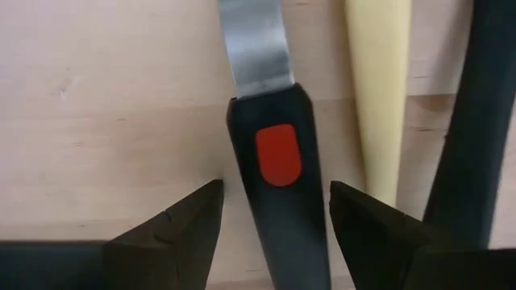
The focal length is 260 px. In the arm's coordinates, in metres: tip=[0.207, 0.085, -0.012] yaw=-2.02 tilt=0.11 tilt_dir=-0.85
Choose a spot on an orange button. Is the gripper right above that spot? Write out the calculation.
Orange button: pixel (276, 140)
Where the gripper would land: (280, 191)
Error right in the picture: about -0.005 m
Error up in the picture: about 0.029 m
Picture right, in the arm's axes = (cos(yaw), sin(yaw)) = (cos(-2.02), sin(-2.02)) = (-0.434, -0.901)
Picture up, in the arm's axes = (-sin(yaw), cos(yaw)) = (0.901, -0.434)
Move = error right * picture right + error up * picture up = -0.005 * (-0.434, -0.901) + 0.029 * (0.901, -0.434) = (0.028, -0.008) m
Goal = tip + move = (0.207, 0.085) + (0.028, -0.008) = (0.235, 0.077) m
Length of the move = sqrt(0.028^2 + (-0.008)^2) = 0.029 m
Lined up (within 0.02 m)? 0.029 >= 0.02, so no
